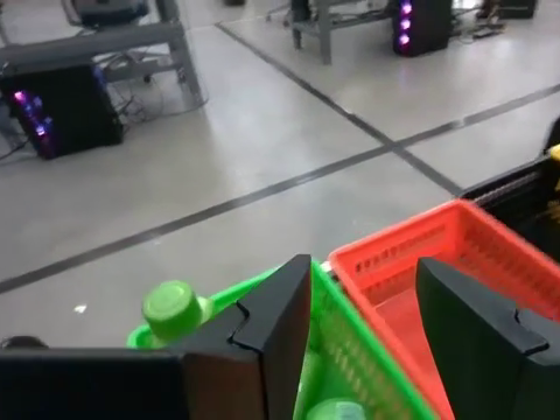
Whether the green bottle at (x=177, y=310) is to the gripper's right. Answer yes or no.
no
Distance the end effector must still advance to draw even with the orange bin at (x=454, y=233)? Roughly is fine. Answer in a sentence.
Ignoring sideways offset, the orange bin at (x=454, y=233) is ahead of the fingertips along the gripper's pointing direction by 6 inches.
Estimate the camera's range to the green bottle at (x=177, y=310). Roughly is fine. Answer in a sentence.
The scene depth at the green bottle at (x=177, y=310) is 6 inches.
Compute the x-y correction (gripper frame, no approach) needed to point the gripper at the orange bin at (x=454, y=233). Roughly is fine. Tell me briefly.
Shift 3 inches to the right and 2 inches down.
